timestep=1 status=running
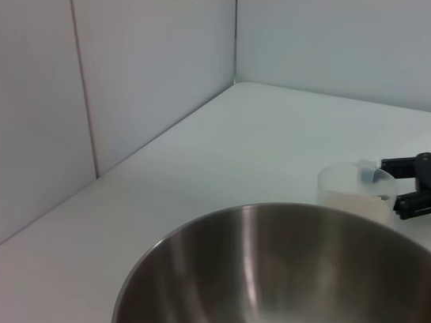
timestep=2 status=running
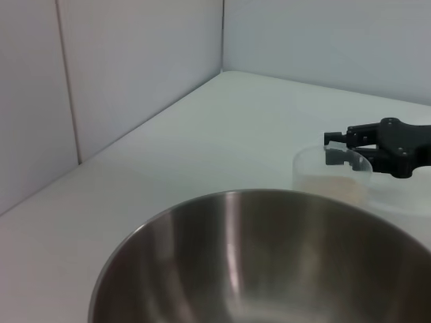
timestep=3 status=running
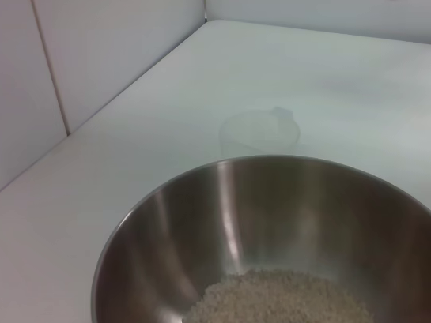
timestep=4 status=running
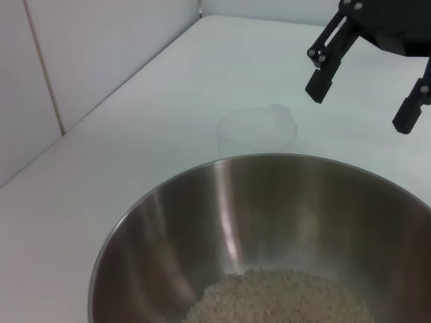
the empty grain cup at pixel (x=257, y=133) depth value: 54.9 cm
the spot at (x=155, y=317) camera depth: 33.5 cm
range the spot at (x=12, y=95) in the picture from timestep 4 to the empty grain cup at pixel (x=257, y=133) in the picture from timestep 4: 25.8 cm
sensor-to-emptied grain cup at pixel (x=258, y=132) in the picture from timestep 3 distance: 56.1 cm
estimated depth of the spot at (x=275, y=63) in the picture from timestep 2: 84.4 cm
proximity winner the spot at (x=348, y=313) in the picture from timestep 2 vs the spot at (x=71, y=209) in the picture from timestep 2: The spot at (x=348, y=313) in the picture from timestep 2
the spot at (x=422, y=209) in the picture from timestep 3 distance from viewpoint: 32.9 cm
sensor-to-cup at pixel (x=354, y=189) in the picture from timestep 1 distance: 48.0 cm
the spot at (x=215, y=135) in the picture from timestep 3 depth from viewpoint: 55.9 cm
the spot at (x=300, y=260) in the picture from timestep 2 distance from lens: 38.6 cm
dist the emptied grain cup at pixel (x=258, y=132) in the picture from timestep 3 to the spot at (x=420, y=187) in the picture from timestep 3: 18.5 cm
